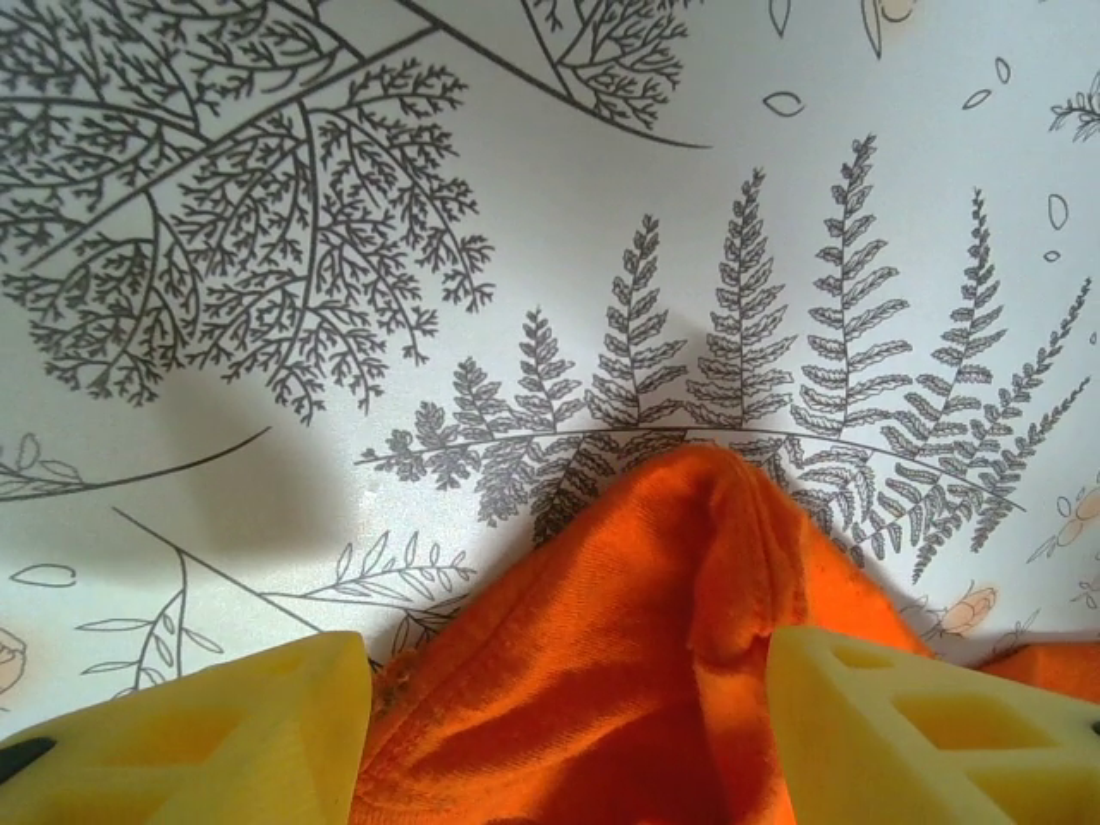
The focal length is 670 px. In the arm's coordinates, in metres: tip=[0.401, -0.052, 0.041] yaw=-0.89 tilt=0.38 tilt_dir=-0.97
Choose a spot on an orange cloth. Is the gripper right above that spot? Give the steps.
Orange cloth: at (593, 688)
Going straight down, the gripper lands at: (522, 570)
Gap right in the picture ≈ 0.009 m
Gap up in the picture ≈ -0.023 m
Picture right, in the arm's axes = (cos(yaw), sin(yaw)) = (cos(-0.89), sin(-0.89)) = (0.629, -0.777)
Picture up, in the arm's axes = (-sin(yaw), cos(yaw)) = (0.777, 0.629)
Move = gap right × picture right + gap up × picture up = 0.009 × (0.629, -0.777) + (-0.023) × (0.777, 0.629) = (-0.012, -0.021) m
Goal = tip + move = (0.401, -0.052) + (-0.012, -0.021) = (0.389, -0.073) m
Length of the move = √((-0.012)² + (-0.021)²) = 0.024 m
Lined up (within 0.02 m)? 0.024 ≥ 0.02, so no
